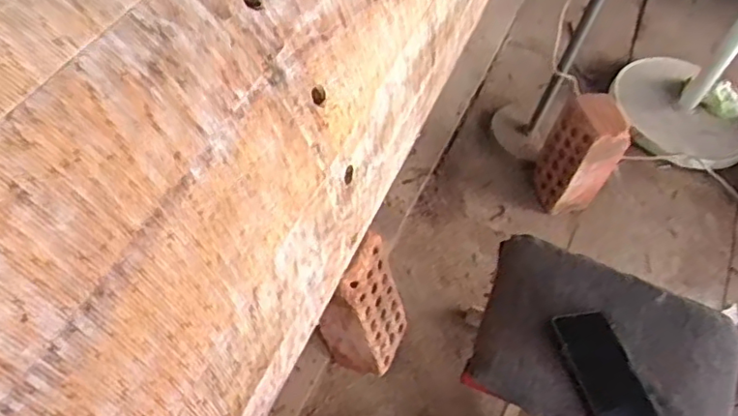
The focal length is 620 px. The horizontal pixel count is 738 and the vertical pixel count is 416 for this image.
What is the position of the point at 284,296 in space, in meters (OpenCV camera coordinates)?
(-0.067, 0.071, 0.491)

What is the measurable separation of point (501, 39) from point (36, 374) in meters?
1.363

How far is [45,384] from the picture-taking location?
316mm

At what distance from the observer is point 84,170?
1.146 feet

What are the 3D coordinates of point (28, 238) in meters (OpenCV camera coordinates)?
(-0.180, 0.016, 0.321)

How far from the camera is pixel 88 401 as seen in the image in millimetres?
334

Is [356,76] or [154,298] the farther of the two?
[356,76]

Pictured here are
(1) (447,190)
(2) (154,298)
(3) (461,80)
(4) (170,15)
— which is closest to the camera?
(2) (154,298)

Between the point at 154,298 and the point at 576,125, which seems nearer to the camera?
the point at 154,298

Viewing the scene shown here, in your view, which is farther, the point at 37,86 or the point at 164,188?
the point at 164,188

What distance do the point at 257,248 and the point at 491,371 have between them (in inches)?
15.41

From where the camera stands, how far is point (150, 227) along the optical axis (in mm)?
373

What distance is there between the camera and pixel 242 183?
0.436 metres

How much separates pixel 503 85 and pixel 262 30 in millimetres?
1116

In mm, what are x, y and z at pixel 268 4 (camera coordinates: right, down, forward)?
(-77, -155, 473)

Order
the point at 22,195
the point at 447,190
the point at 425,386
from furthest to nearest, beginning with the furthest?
the point at 447,190, the point at 425,386, the point at 22,195

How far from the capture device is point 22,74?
1.121ft

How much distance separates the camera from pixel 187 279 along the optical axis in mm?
392

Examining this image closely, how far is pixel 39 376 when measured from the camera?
1.030 feet

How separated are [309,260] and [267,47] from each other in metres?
0.176

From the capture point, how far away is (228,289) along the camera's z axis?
42.5 centimetres

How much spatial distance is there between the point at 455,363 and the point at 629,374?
12.37 inches

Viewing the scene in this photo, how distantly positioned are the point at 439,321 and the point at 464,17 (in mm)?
509
